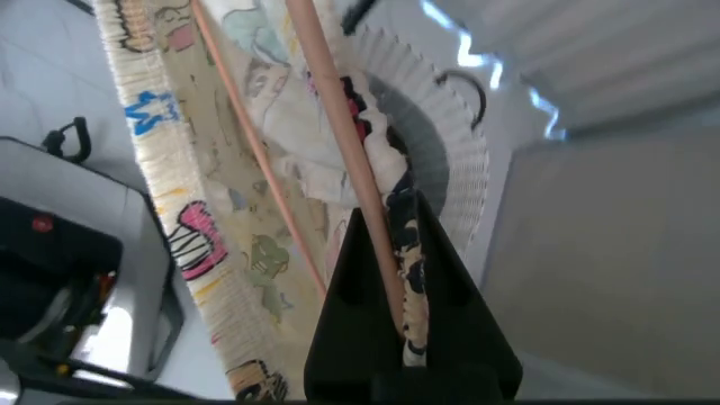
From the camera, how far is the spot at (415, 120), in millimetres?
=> The spot at (415, 120) sits about 967 millimetres away.
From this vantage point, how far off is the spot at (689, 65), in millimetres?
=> It's about 1058 millimetres away.
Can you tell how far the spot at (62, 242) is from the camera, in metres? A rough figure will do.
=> About 0.66 metres from the camera.
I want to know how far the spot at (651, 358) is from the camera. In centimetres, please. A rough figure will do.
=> Maybe 89 centimetres.
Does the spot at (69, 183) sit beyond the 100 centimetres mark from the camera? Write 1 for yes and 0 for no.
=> 0
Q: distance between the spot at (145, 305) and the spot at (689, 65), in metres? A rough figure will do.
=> Just about 1.56 metres.
